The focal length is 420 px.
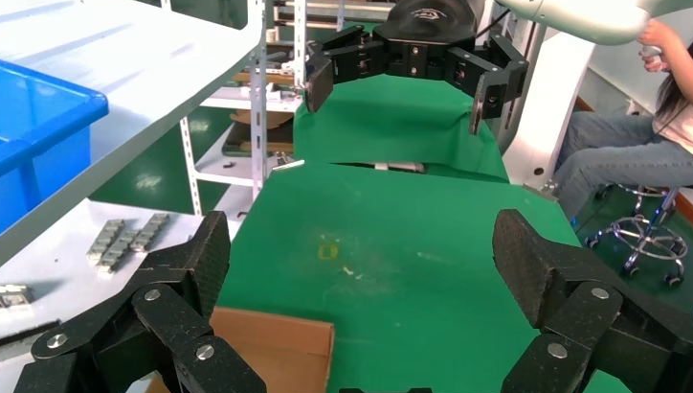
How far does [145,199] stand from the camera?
2.126 metres

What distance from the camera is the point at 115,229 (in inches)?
34.24

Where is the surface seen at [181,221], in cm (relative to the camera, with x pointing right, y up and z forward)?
(-37.6, -5.8, 93.4)

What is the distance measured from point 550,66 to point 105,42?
170.6 centimetres

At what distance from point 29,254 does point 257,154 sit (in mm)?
497

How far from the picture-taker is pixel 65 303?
71.0cm

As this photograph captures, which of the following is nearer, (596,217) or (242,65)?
(242,65)

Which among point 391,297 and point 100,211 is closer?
point 391,297

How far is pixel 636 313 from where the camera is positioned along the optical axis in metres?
0.105

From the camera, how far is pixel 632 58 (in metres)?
3.056

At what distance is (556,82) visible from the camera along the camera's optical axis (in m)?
1.771

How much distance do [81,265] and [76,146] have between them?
589 mm

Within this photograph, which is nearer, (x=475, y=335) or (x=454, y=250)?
(x=475, y=335)

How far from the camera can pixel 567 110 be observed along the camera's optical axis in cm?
183.5

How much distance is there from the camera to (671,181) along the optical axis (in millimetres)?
1657

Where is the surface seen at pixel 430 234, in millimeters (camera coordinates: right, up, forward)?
(150, -68, 758)

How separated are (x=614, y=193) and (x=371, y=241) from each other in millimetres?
2500

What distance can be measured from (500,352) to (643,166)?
1.494 meters

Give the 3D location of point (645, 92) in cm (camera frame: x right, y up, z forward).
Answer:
(201.8, 70.3, 286.5)

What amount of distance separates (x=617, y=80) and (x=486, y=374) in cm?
343.0

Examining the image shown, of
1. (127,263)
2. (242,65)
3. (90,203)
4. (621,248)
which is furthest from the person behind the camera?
(621,248)

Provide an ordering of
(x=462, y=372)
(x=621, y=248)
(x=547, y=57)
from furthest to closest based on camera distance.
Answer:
(x=621, y=248) → (x=547, y=57) → (x=462, y=372)

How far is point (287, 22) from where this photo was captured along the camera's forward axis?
2.182 m
